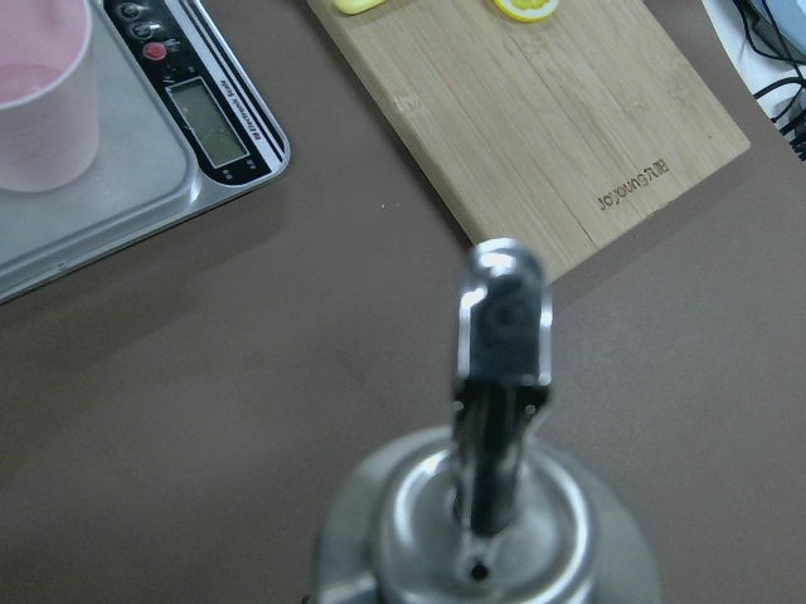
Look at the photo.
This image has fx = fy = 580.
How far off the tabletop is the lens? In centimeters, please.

31.6 centimetres

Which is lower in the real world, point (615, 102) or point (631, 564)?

point (615, 102)

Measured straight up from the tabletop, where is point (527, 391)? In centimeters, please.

20.6 centimetres

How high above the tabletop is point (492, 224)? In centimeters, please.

1.5 centimetres

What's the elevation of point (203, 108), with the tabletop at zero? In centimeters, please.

2.1 centimetres

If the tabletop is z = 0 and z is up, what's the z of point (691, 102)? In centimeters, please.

1.6 centimetres

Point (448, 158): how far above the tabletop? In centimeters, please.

1.5 centimetres

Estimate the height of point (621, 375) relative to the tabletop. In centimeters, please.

0.0 centimetres

